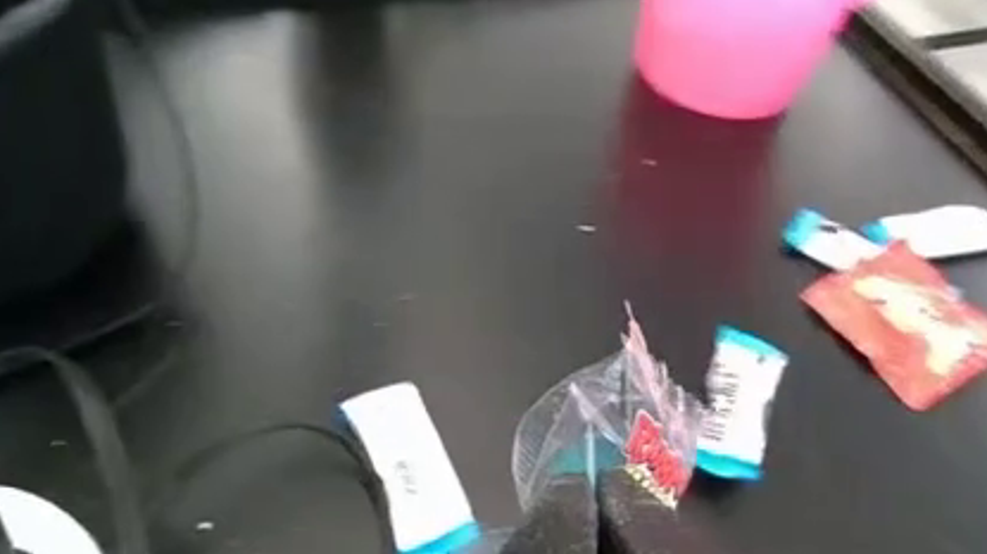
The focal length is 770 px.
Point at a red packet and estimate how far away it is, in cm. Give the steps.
Pixel: (893, 307)
Opposite edges: (857, 267), (966, 379)
Span in pixels = sqrt((966 - 857)^2 + (379 - 267)^2) = 156 px
Actual span: about 8.2 cm
Distance = focal length * actual span / span in pixels = 770 * 8.2 / 156 = 40.5 cm
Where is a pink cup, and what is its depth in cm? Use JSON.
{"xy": [745, 13], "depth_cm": 44.9}
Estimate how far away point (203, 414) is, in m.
0.332
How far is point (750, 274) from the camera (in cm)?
42.9
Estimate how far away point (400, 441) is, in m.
0.323
